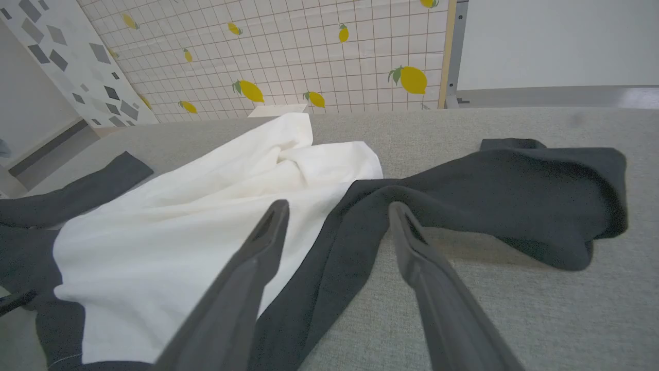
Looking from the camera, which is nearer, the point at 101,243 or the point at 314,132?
the point at 101,243

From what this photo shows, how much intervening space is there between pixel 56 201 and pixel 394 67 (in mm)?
823

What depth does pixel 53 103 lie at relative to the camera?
1.509 m

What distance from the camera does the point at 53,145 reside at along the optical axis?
1.547 meters

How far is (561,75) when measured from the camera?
836mm

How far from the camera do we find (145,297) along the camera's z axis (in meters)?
0.193

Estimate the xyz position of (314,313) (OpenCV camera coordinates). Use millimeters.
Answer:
(-9, 86, 169)

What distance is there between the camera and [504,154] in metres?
0.155

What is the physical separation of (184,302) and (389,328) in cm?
14.9

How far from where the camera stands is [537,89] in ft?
2.907

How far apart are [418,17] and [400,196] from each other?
71.2cm

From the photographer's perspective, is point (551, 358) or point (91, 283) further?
point (91, 283)

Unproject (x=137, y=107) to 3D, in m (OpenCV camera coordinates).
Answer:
(-0.911, -0.362, 1.187)

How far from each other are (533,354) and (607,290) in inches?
2.63

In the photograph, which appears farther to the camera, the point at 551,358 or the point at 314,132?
the point at 314,132

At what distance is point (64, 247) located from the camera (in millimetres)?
239

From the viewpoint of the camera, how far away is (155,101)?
1133 millimetres

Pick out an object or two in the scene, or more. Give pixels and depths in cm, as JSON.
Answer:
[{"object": "tiled wall", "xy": [308, 52], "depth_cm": 81.9}]
